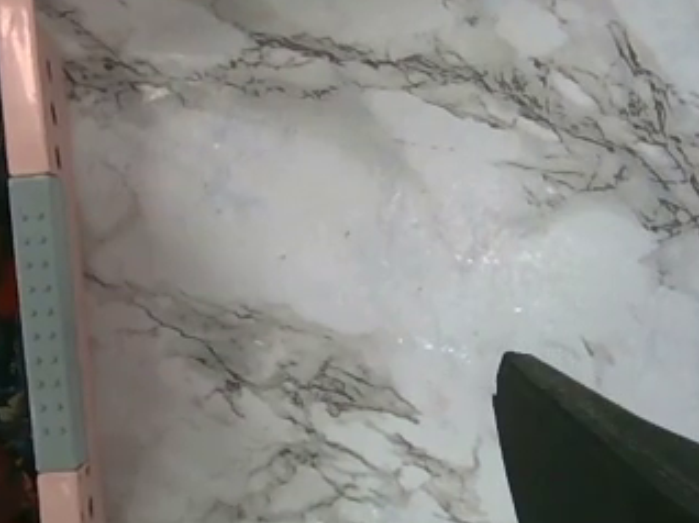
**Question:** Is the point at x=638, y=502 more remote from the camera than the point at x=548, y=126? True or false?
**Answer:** false

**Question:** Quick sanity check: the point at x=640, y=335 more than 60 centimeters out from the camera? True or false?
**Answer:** false

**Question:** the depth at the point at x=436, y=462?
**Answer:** Maybe 31.1 centimeters.

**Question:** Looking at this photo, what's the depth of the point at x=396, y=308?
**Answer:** I'd say 31.0 centimeters.

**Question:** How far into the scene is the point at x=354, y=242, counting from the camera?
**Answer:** It's about 30.9 centimeters away.

